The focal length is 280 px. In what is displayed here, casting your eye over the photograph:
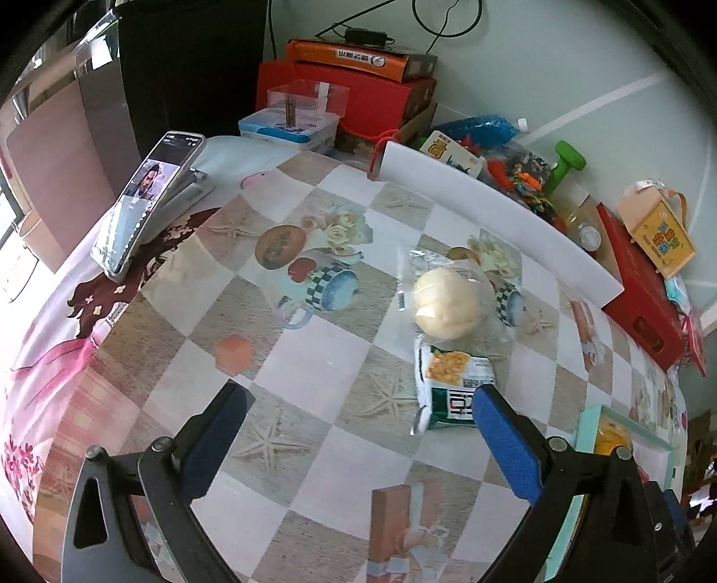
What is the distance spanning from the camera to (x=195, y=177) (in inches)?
9.84

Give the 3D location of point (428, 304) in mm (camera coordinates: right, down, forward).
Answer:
(49, -3, 185)

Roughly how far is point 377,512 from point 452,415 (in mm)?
83

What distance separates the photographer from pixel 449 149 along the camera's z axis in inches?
14.75

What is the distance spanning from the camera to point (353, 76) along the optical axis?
13.08 inches

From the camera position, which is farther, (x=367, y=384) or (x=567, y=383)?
(x=567, y=383)

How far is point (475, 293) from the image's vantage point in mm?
187

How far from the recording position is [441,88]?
1.417 feet

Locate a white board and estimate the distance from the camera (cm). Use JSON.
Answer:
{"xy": [492, 198], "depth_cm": 29.3}

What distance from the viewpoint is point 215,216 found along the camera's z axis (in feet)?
0.69

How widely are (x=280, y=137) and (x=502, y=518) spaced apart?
521 mm

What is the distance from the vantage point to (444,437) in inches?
7.05

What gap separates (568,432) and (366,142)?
1.726 feet

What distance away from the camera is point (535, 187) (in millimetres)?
410

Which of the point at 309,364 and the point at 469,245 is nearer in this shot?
the point at 309,364

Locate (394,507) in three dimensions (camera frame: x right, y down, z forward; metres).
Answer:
(0.025, 0.134, 0.149)

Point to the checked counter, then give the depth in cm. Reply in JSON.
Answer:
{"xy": [313, 358], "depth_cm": 19.2}

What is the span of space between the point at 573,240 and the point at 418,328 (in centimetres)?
38.3

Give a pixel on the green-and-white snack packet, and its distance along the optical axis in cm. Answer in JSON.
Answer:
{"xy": [450, 388], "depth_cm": 17.1}

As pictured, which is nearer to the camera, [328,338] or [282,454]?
[282,454]
